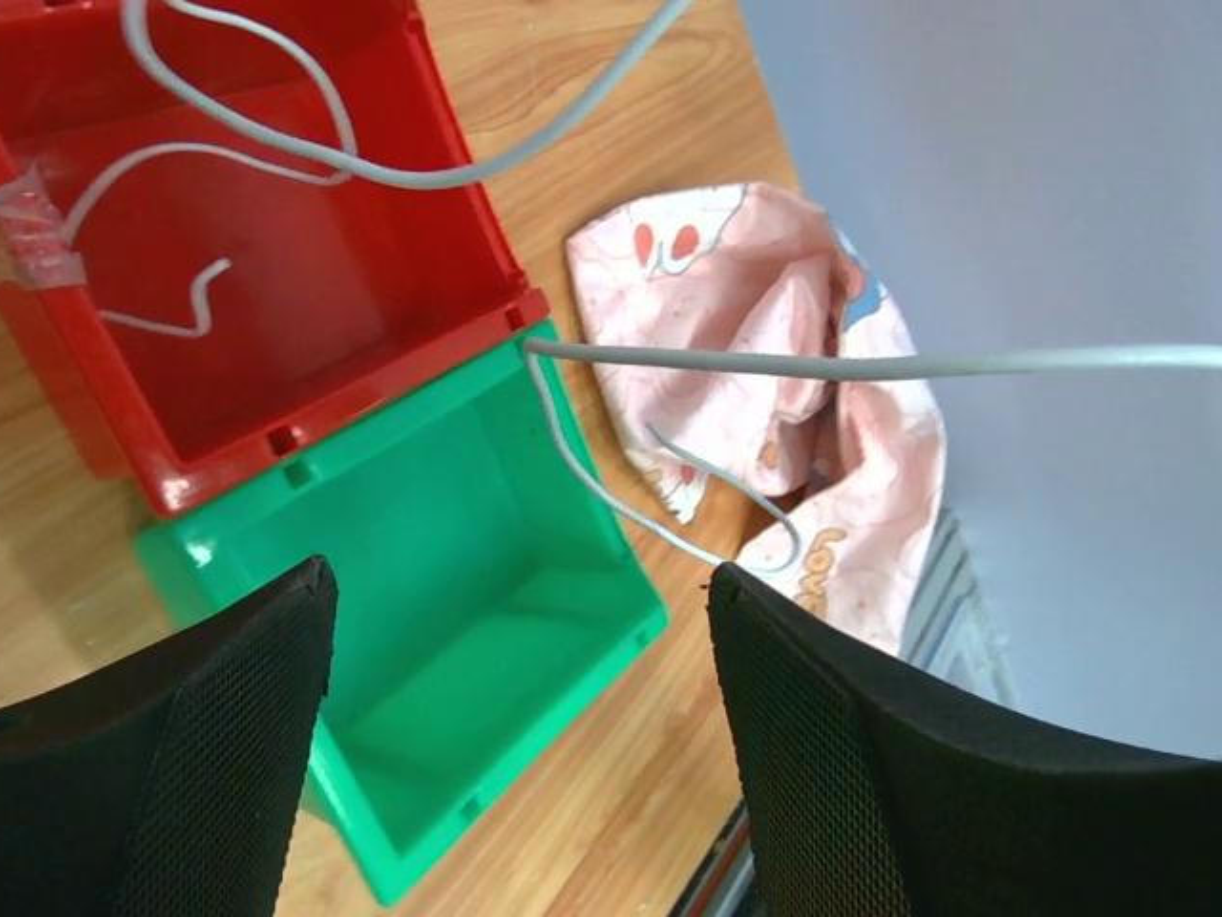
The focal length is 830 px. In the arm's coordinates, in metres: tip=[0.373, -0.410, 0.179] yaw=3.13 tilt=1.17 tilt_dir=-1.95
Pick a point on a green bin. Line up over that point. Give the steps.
Green bin: at (463, 595)
Spot straight below the gripper: (201, 577)
Offset right in the image ~ 0.107 m
Offset up in the image ~ -0.004 m
Image right, in the arm's axes = (cos(yaw), sin(yaw)) = (cos(3.13), sin(3.13)) = (-1.000, 0.012)
Image up, in the arm's axes = (-sin(yaw), cos(yaw)) = (-0.012, -1.000)
Move = offset right * image right + offset up * image up = 0.107 * (-1.000, 0.012) + (-0.004) * (-0.012, -1.000) = (-0.107, 0.005) m
Target = tip + move = (0.373, -0.410) + (-0.107, 0.005) = (0.266, -0.405) m
Distance to move = sqrt((-0.107)**2 + 0.005**2) = 0.107 m
Lined up to begin with (within 0.02 m)? 0.107 >= 0.02, so no
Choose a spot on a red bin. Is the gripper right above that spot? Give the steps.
Red bin: at (272, 327)
Spot straight below the gripper: (201, 577)
Offset right in the image ~ 0.016 m
Offset up in the image ~ 0.088 m
Image right, in the arm's axes = (cos(yaw), sin(yaw)) = (cos(3.13), sin(3.13)) = (-1.000, 0.012)
Image up, in the arm's axes = (-sin(yaw), cos(yaw)) = (-0.012, -1.000)
Move = offset right * image right + offset up * image up = 0.016 * (-1.000, 0.012) + 0.088 * (-0.012, -1.000) = (-0.017, -0.088) m
Target = tip + move = (0.373, -0.410) + (-0.017, -0.088) = (0.356, -0.498) m
Distance to move = sqrt((-0.017)**2 + (-0.088)**2) = 0.090 m
Lined up (within 0.02 m)? 0.090 >= 0.02, so no
